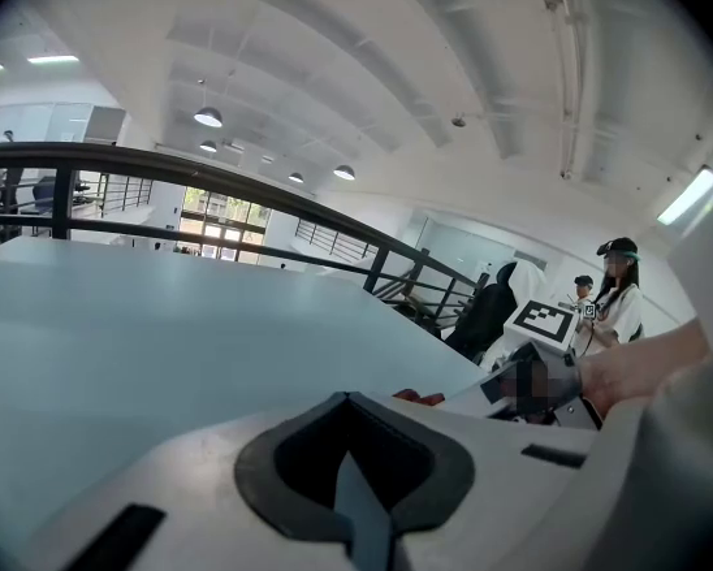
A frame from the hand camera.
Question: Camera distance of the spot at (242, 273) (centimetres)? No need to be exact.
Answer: 49 cm

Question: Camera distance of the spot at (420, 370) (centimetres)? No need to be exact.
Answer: 36 cm

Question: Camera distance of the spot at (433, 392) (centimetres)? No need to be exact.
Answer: 30 cm

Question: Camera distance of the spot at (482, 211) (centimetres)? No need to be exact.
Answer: 351 cm

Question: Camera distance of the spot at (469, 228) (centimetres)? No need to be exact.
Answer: 506 cm

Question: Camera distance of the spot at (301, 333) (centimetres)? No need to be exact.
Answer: 33 cm

